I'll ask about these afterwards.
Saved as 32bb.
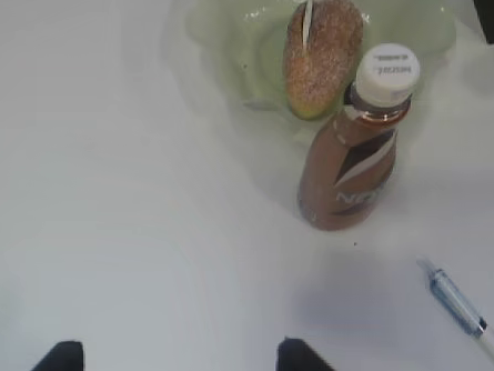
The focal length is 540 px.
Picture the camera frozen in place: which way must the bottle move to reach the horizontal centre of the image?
left

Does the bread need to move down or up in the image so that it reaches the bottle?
down

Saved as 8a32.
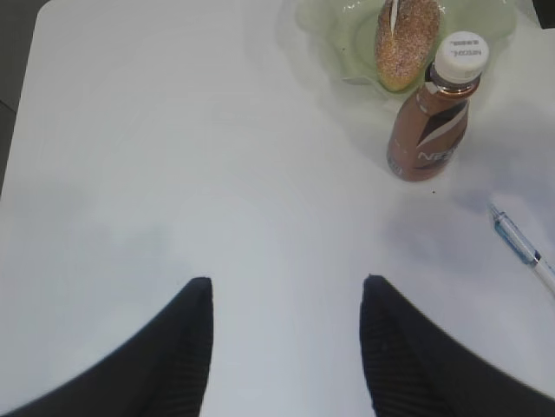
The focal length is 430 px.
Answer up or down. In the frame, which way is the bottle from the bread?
down

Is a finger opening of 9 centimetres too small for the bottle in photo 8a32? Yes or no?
no

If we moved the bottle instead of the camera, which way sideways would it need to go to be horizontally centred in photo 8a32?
left

